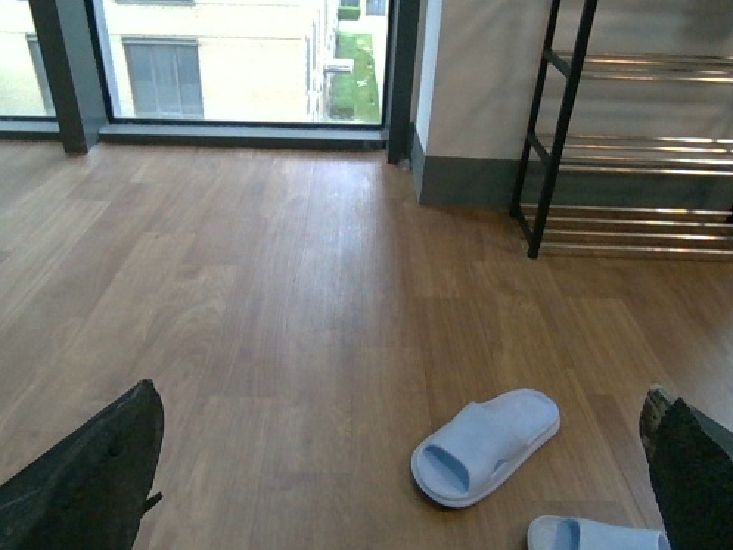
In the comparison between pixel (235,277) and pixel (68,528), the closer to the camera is pixel (68,528).
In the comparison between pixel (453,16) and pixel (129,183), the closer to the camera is pixel (453,16).
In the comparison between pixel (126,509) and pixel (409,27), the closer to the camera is pixel (126,509).
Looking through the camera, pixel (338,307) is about 98.5 cm away.
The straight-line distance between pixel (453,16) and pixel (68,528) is 121.9 cm.
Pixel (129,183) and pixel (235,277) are 54.1 cm apart.
